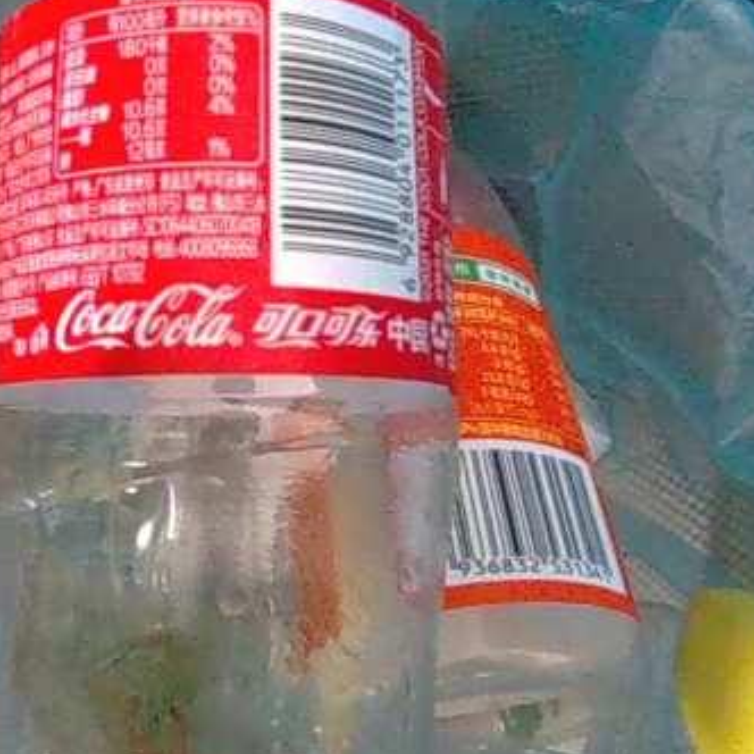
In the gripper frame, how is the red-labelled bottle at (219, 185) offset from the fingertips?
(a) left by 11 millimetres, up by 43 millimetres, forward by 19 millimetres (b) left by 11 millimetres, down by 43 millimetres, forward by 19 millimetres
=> (a)
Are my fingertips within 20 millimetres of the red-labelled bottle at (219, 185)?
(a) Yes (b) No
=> (b)
